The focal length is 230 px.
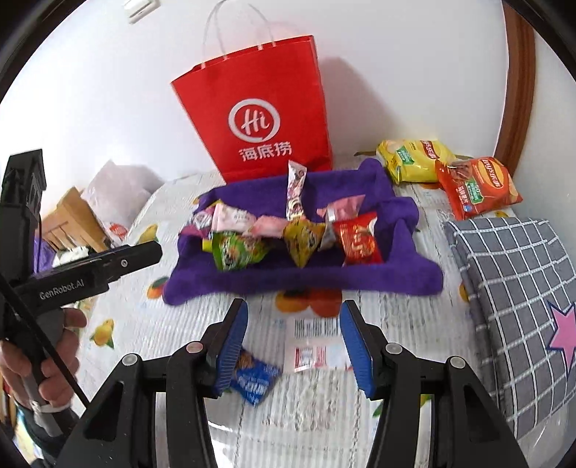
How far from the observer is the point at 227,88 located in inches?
11.07

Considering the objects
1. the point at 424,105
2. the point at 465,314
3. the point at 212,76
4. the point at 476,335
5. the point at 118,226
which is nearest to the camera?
the point at 476,335

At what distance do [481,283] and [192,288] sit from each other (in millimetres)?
386

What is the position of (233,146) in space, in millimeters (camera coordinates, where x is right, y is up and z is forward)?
(-99, 159, 378)

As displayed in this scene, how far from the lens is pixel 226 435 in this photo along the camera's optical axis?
167 millimetres

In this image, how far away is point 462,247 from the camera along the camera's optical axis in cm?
23.4

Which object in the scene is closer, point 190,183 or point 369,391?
point 369,391

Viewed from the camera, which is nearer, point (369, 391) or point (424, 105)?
point (369, 391)

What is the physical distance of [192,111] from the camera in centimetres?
31.6

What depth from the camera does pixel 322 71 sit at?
35.6 cm

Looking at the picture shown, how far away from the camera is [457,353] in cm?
17.4

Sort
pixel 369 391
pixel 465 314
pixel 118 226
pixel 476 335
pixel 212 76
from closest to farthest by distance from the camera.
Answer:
pixel 369 391
pixel 476 335
pixel 465 314
pixel 212 76
pixel 118 226

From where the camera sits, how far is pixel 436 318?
212 millimetres

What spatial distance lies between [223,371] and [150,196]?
688 millimetres

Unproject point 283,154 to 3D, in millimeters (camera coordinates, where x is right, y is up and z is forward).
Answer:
(-8, 142, 384)

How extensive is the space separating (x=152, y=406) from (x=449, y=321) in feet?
0.948

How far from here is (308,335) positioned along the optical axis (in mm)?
237

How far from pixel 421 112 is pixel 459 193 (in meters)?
0.219

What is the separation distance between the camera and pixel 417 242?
11.47 inches

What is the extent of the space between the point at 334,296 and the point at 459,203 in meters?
0.259

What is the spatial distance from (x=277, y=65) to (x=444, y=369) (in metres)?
0.353

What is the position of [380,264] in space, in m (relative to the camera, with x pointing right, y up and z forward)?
(0.106, -0.034, 0.243)

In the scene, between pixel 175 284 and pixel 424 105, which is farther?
pixel 424 105
